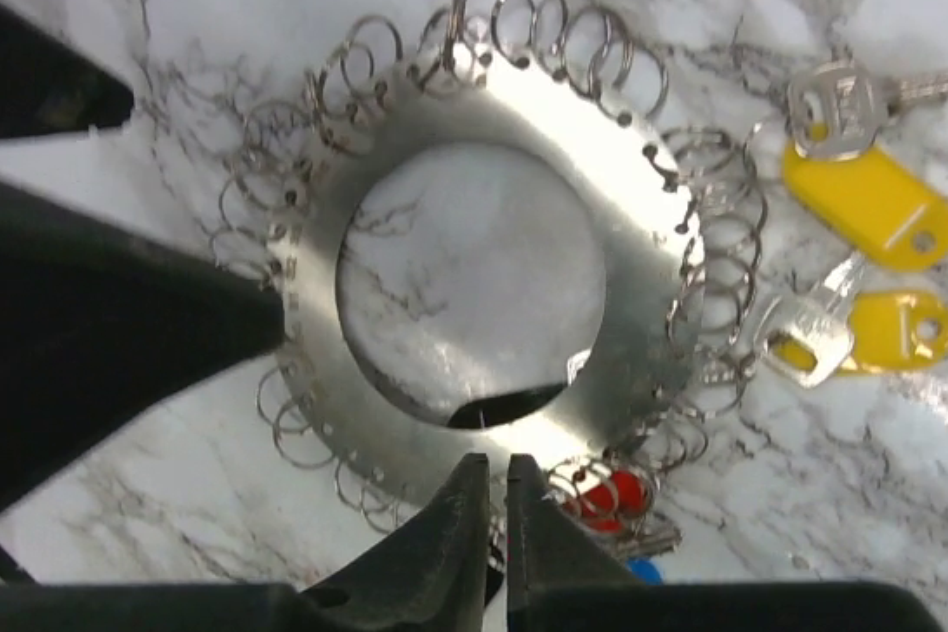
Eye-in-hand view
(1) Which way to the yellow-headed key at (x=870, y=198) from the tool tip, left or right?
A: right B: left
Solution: A
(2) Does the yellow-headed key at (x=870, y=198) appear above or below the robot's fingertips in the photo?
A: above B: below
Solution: A
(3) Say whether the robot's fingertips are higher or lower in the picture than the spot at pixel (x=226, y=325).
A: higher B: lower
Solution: B
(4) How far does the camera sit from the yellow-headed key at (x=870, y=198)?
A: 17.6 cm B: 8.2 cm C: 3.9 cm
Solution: A
